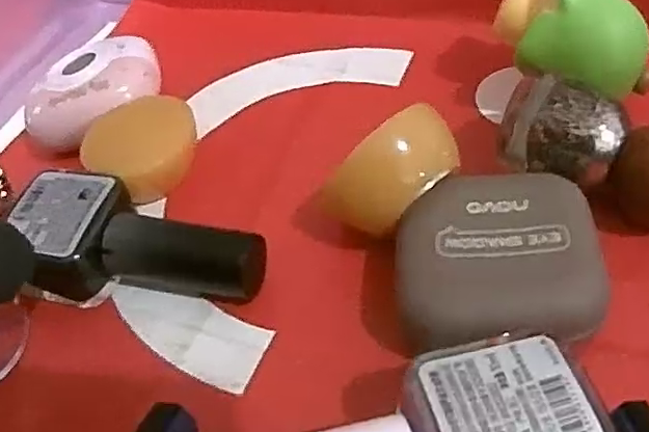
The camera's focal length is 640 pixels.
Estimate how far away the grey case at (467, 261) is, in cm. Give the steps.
Actual size ≈ 4.6 cm
Edge pixels: (395, 267), (601, 252)
Size in the image = √((601 - 395)² + (267 - 252)²) = 207 px
Distance = focal length · actual size / size in the image = 640 · 4.6 / 207 = 14.2 cm
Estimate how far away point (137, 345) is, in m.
0.150
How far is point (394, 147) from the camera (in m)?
0.149
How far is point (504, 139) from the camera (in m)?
0.169
